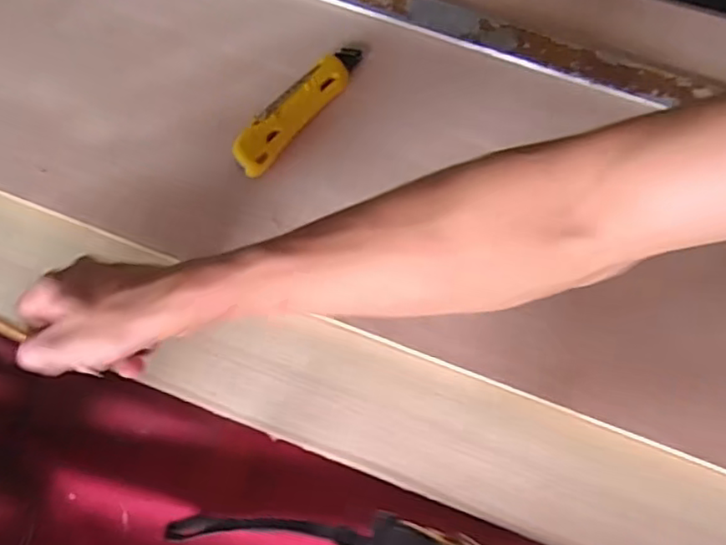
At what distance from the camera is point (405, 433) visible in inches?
16.94

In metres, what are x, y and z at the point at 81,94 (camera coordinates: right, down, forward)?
(-0.245, -0.155, 0.539)

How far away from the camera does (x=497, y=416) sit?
432mm

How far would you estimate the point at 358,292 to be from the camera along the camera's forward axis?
32.5 cm

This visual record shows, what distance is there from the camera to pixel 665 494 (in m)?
0.410

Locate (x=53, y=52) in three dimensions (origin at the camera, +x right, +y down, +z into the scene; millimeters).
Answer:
(-279, -199, 558)

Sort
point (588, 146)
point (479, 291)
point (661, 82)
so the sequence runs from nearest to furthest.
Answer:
point (588, 146)
point (479, 291)
point (661, 82)

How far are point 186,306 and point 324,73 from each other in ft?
0.885

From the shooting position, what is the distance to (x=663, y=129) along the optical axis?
0.253 metres

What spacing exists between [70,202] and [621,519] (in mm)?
470

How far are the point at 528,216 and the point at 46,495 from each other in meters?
0.375

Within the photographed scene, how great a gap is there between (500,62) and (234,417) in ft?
1.205

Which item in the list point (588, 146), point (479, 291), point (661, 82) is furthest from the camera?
point (661, 82)

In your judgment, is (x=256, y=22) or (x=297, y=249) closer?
(x=297, y=249)

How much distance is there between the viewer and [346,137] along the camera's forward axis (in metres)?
0.512

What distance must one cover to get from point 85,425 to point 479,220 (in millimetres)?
315

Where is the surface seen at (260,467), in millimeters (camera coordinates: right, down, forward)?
(-71, 135, 427)

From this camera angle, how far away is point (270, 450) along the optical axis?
43.1 centimetres

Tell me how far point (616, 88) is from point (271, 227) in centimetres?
31.1

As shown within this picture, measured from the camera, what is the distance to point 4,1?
585 millimetres

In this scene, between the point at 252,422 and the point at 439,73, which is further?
the point at 439,73

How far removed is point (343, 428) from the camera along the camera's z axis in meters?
0.434

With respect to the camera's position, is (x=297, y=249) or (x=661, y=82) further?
(x=661, y=82)
